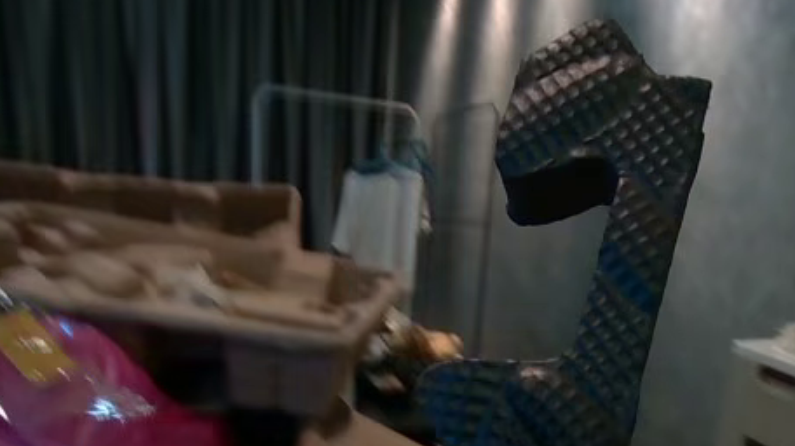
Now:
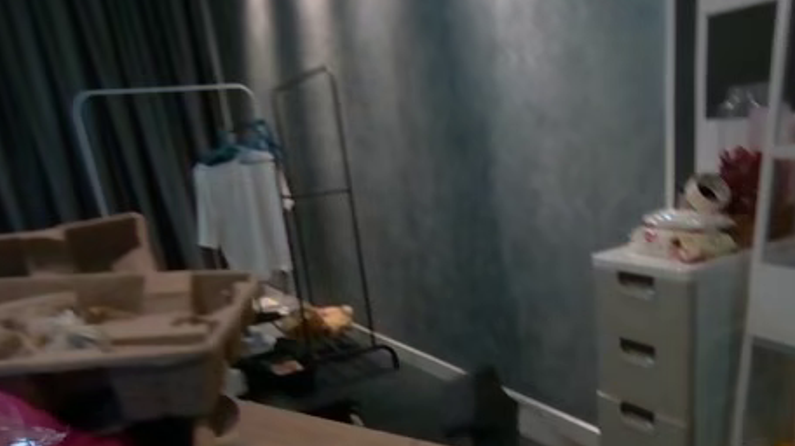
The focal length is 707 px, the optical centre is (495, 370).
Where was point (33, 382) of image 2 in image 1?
[142, 334]
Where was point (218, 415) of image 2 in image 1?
[329, 420]
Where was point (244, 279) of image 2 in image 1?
[388, 277]
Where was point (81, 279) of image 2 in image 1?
[221, 240]
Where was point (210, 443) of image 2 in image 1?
out of view
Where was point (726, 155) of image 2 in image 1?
out of view
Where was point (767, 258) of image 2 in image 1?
out of view
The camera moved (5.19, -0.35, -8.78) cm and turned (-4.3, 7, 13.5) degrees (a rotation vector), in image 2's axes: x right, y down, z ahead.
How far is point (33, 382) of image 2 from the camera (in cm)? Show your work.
Same point in image 1: (142, 334)
Lens distortion: small
With the camera's turn undone = (142, 334) rotated by (4.3, -7, -13.5) degrees = (21, 377)
Shift in x = 21 − 33 = -12 px
Pixels from centre = 21 − 495 = -474 px
Depth = (focal length × move right − pixels from centre × move ahead) / shift = (707 × 5.19 − (-474) × (-8.78)) / (-12) = (3669.33 − 4161.72) / (-12) = -492.39 / (-12) = 41.0 cm
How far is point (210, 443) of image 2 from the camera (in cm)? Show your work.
Same point in image 1: out of view, so can't triangulate
Depth by eye ≈ 44.9 cm
